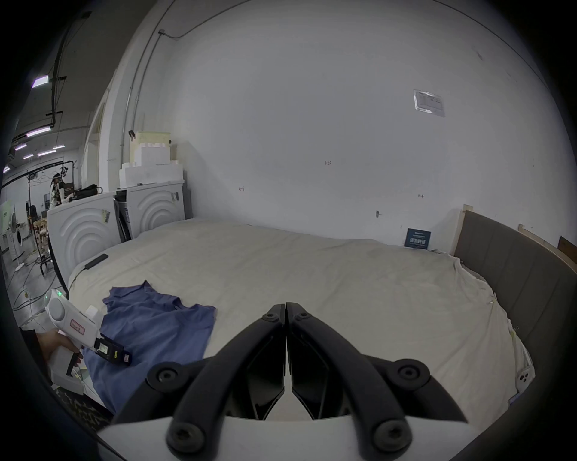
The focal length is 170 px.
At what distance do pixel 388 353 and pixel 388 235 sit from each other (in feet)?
2.757

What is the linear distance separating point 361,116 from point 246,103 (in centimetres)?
83.4

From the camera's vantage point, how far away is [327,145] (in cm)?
96.0

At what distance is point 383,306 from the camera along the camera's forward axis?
0.441 metres

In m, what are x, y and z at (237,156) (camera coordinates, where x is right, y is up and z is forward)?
(-0.396, 0.569, 1.193)

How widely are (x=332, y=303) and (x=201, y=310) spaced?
378 mm

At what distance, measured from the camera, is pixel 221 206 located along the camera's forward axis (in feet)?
4.491

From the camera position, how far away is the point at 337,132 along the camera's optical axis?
91.1 cm

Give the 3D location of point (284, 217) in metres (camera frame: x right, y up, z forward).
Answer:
(-0.034, 0.097, 1.193)

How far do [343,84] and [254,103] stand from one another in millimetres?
648

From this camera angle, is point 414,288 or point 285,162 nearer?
point 414,288

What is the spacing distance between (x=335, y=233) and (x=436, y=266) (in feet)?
2.141

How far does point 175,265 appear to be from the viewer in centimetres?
60.7

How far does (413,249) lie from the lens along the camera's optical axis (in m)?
0.857

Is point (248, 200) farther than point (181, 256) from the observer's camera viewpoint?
Yes

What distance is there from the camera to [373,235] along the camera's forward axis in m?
1.012

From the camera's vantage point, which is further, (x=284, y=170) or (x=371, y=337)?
(x=284, y=170)

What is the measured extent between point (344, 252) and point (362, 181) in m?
0.461

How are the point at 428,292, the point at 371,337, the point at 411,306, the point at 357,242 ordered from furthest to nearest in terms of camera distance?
the point at 357,242, the point at 428,292, the point at 411,306, the point at 371,337

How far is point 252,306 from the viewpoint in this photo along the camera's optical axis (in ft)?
1.477

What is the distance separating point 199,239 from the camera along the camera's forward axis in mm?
895

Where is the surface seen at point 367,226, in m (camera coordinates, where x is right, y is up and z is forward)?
(0.499, 0.029, 1.010)

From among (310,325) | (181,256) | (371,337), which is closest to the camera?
(310,325)
